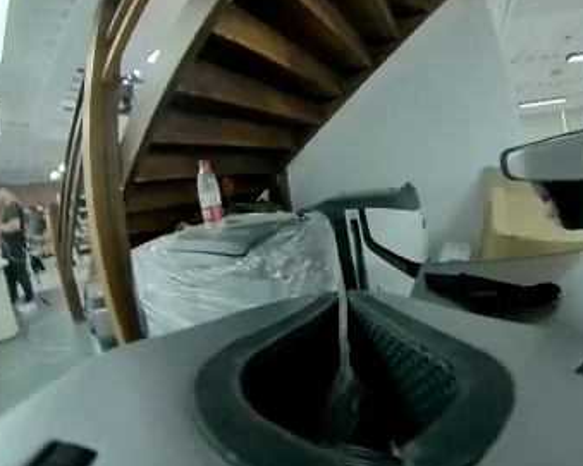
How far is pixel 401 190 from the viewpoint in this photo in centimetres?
132.6

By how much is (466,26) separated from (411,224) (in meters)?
1.37

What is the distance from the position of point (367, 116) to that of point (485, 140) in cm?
82.2

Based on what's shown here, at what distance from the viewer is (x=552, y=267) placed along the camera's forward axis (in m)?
0.55

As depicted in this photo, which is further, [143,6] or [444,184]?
[444,184]

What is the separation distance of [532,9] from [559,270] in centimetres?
250.0

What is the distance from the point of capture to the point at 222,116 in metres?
1.30

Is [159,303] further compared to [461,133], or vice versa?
[461,133]

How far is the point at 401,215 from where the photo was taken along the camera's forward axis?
4.077 ft

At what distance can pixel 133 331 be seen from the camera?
1228mm

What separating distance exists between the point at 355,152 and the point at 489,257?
113.1 cm

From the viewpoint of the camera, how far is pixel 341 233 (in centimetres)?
136.8

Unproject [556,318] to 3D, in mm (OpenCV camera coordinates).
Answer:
(529, 219, 381)

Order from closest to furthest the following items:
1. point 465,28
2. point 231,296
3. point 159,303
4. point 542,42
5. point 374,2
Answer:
1. point 231,296
2. point 159,303
3. point 374,2
4. point 465,28
5. point 542,42

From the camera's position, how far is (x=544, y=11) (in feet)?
3.45

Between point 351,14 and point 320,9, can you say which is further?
point 351,14

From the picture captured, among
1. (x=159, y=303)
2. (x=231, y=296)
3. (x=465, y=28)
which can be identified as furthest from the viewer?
(x=465, y=28)

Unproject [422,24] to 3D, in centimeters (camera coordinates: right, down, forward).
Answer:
(84.2, -135.2, 120.2)

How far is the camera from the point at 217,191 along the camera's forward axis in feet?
2.70

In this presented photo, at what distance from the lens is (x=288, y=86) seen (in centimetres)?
137.0

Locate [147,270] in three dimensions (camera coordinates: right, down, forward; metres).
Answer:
(-0.469, 0.136, 0.832)

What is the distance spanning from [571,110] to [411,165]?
561.2 centimetres

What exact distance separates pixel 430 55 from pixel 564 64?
317.3 cm
